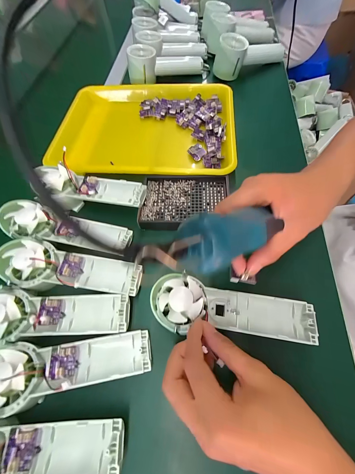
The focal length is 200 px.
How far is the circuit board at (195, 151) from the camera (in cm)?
36.7
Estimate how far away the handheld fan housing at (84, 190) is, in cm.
32.1
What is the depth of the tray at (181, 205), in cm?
31.7
